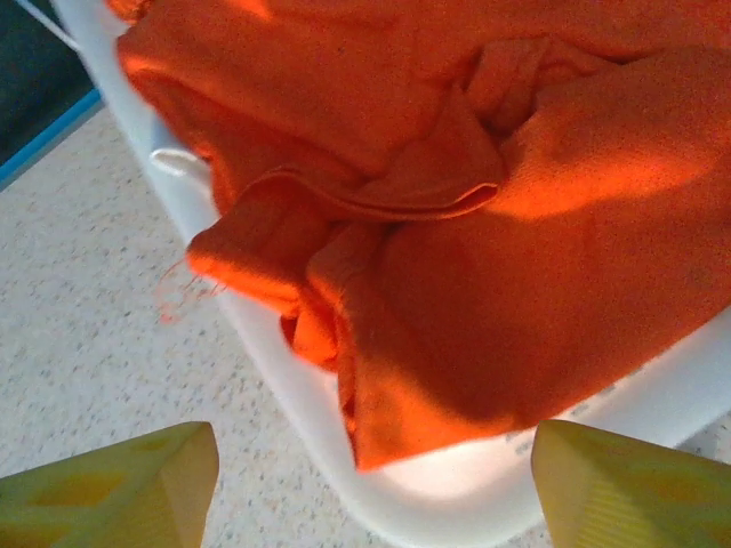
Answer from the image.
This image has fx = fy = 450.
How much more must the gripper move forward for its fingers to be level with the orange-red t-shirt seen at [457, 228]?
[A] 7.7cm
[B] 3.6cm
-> A
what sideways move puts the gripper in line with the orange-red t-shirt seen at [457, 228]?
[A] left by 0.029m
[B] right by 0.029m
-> B
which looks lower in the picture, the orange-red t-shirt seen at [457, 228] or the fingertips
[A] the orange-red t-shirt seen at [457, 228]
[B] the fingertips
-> B
